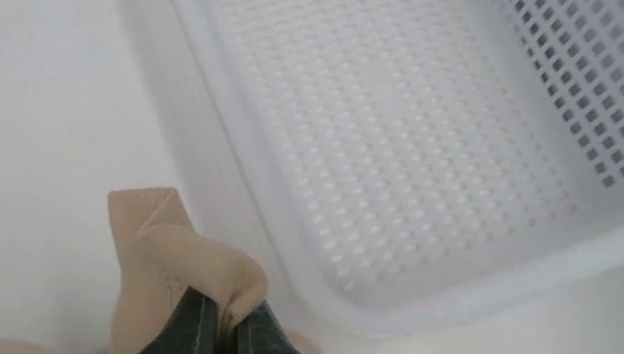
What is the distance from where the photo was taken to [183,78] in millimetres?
443

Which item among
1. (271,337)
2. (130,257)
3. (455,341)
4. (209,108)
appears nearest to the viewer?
(271,337)

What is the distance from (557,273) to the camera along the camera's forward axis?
303mm

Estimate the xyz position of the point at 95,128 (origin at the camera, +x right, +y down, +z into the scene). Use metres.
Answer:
(-0.148, -0.033, 0.414)

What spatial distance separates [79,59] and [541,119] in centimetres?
33.1

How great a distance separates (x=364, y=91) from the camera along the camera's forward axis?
45.3 cm

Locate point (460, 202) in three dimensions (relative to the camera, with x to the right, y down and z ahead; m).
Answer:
(0.096, 0.018, 0.422)

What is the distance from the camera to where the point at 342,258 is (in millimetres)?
394

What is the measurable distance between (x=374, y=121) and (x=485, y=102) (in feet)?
0.274

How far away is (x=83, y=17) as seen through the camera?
455 millimetres

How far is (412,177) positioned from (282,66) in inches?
4.79

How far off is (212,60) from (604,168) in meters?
0.276

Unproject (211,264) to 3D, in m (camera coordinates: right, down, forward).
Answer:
(-0.021, 0.018, 0.123)

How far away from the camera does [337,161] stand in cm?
42.4

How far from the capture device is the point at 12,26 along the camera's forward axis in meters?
0.443

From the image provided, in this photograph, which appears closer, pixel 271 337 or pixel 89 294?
pixel 271 337

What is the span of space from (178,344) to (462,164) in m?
0.356

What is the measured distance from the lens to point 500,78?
47.2 cm

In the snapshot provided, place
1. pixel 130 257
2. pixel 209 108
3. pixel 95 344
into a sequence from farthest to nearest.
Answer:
pixel 209 108
pixel 95 344
pixel 130 257

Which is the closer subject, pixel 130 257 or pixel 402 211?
pixel 130 257

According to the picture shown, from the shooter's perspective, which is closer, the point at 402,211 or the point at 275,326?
the point at 275,326

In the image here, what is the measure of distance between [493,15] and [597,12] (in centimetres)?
8.4

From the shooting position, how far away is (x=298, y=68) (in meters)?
0.455
